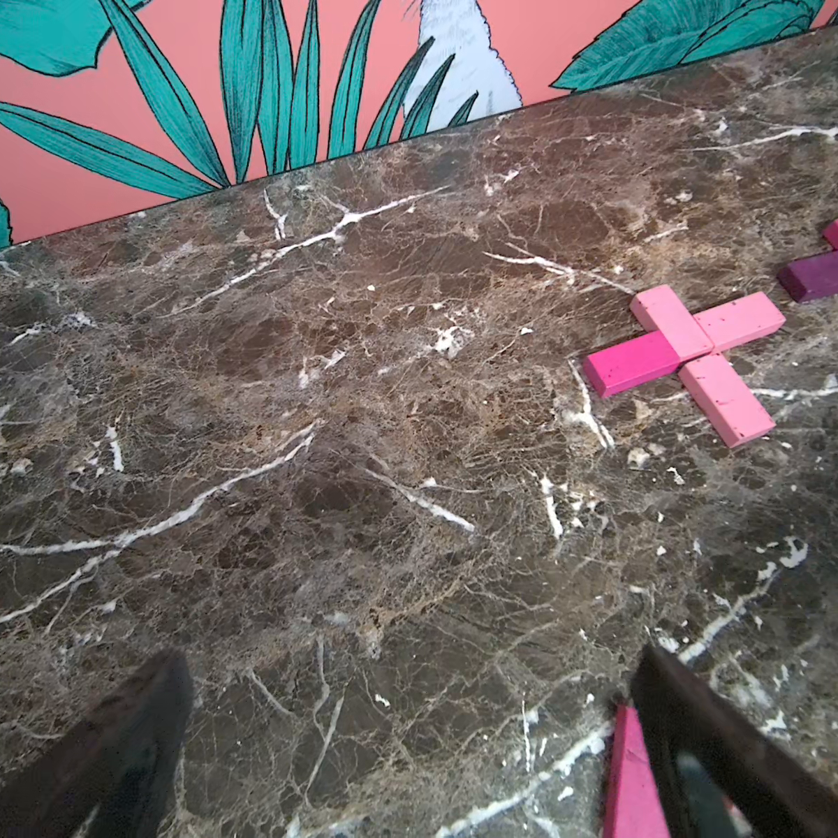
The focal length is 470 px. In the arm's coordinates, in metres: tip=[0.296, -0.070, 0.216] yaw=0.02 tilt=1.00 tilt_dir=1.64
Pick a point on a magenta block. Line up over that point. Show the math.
Magenta block: pixel (642, 359)
Going straight down, the gripper lands at: (435, 691)
Gap right in the picture ≈ 0.157 m
Gap up in the picture ≈ 0.196 m
Picture right, in the arm's axes = (cos(yaw), sin(yaw)) = (cos(0.02), sin(0.02)) = (1.000, 0.020)
Picture up, in the arm's axes = (-sin(yaw), cos(yaw)) = (-0.020, 1.000)
Move = gap right × picture right + gap up × picture up = 0.157 × (1.000, 0.020) + 0.196 × (-0.020, 1.000) = (0.153, 0.199) m
New position = tip + move = (0.296, -0.070) + (0.153, 0.199) = (0.449, 0.129) m
Distance to move = √(0.153² + 0.199²) = 0.251 m
Already lined up (within 0.02 m)? 0.251 ≥ 0.02, so no
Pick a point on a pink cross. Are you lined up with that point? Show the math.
Pink cross: pixel (684, 341)
Going straight down, the gripper lands at: (435, 691)
Gap right in the picture ≈ 0.190 m
Gap up in the picture ≈ 0.208 m
Picture right, in the arm's axes = (cos(yaw), sin(yaw)) = (cos(0.02), sin(0.02)) = (1.000, 0.020)
Picture up, in the arm's axes = (-sin(yaw), cos(yaw)) = (-0.020, 1.000)
Move = gap right × picture right + gap up × picture up = 0.190 × (1.000, 0.020) + 0.208 × (-0.020, 1.000) = (0.186, 0.212) m
New position = tip + move = (0.296, -0.070) + (0.186, 0.212) = (0.482, 0.142) m
Distance to move = √(0.186² + 0.212²) = 0.282 m
Lined up (within 0.02 m)? 0.282 ≥ 0.02, so no
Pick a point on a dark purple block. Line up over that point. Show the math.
Dark purple block: pixel (823, 274)
Going straight down, the gripper lands at: (435, 691)
Gap right in the picture ≈ 0.311 m
Gap up in the picture ≈ 0.262 m
Picture right, in the arm's axes = (cos(yaw), sin(yaw)) = (cos(0.02), sin(0.02)) = (1.000, 0.020)
Picture up, in the arm's axes = (-sin(yaw), cos(yaw)) = (-0.020, 1.000)
Move = gap right × picture right + gap up × picture up = 0.311 × (1.000, 0.020) + 0.262 × (-0.020, 1.000) = (0.306, 0.268) m
New position = tip + move = (0.296, -0.070) + (0.306, 0.268) = (0.602, 0.198) m
Distance to move = √(0.306² + 0.268²) = 0.407 m
Already lined up (within 0.02 m)? 0.407 ≥ 0.02, so no
